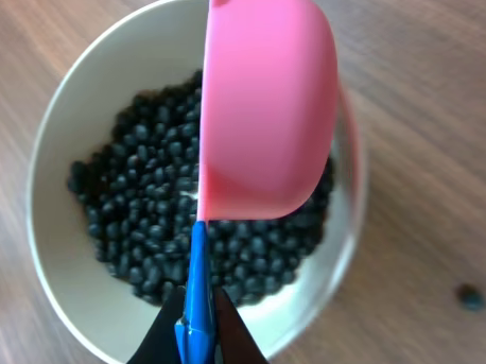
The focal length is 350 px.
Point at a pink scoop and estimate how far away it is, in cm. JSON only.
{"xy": [271, 67], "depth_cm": 9.2}
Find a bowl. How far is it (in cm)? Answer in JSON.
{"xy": [145, 55], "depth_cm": 20.0}
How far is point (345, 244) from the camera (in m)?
0.11
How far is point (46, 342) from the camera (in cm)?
31.0
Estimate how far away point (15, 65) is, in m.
0.39
